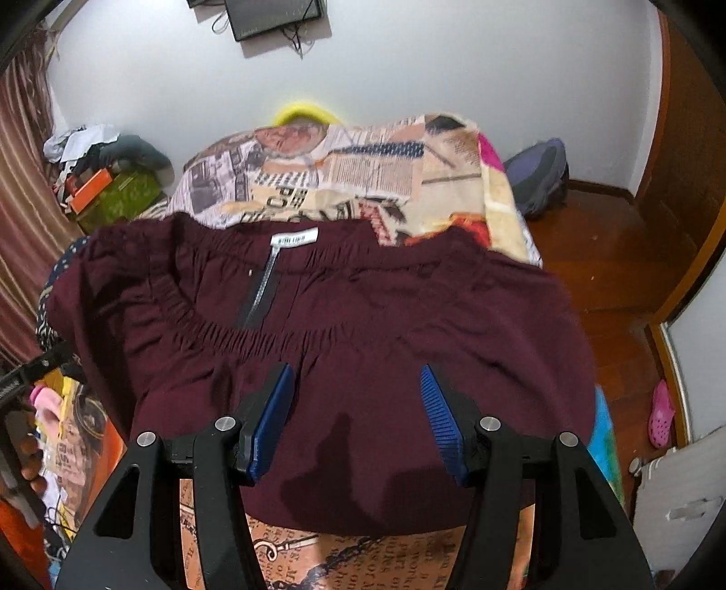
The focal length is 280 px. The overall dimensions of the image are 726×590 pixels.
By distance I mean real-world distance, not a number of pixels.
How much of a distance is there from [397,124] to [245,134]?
0.377 meters

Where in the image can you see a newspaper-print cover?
(317, 558)

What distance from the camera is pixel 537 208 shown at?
3.319ft

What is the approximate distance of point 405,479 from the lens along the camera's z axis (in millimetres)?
140

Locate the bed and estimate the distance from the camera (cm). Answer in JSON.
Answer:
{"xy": [344, 164], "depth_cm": 51.1}

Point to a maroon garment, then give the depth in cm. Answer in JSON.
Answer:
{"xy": [363, 327], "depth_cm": 22.0}

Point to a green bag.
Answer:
[118,199]

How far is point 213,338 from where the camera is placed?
0.240 metres

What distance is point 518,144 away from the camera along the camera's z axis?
1.085 m

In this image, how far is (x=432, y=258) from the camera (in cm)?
24.4

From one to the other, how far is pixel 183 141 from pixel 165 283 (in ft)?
4.660

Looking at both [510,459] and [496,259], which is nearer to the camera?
[510,459]

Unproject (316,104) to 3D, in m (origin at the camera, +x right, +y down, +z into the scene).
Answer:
(-0.172, -0.899, 1.046)

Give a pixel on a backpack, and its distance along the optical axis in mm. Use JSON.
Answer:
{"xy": [539, 177], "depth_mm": 931}

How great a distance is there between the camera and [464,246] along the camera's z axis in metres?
0.233

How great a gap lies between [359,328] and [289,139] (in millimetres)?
560

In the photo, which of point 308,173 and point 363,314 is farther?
point 308,173

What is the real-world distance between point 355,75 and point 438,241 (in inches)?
45.21

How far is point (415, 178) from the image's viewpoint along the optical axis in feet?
1.638

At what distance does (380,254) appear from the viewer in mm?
261

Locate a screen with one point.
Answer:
(272, 16)

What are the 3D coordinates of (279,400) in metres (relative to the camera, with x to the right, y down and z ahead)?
(-0.026, 0.035, 0.091)
